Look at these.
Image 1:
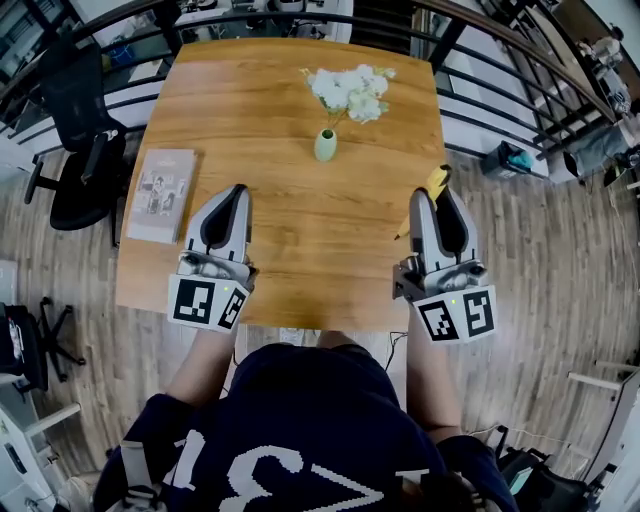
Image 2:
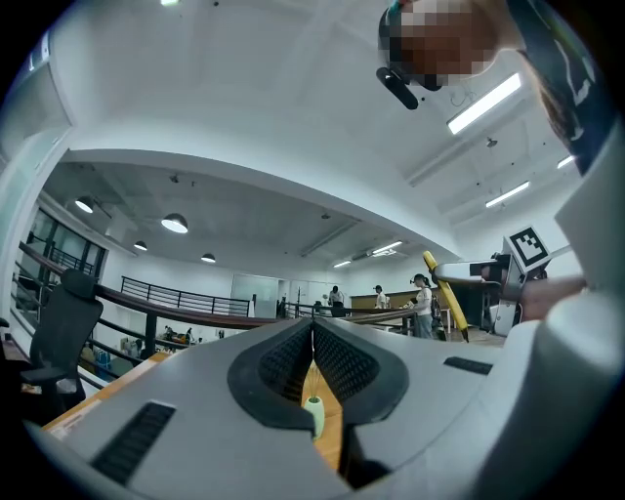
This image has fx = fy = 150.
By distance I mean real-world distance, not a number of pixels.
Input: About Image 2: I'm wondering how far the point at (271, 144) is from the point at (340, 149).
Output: 0.98 meters
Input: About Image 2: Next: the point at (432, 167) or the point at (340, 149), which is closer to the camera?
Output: the point at (340, 149)
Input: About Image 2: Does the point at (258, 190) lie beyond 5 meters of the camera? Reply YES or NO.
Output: NO
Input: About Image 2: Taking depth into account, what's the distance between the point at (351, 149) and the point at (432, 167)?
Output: 1.68 meters
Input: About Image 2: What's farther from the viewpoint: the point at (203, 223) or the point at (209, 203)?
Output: the point at (203, 223)
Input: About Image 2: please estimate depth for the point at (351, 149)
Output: 1.91 meters
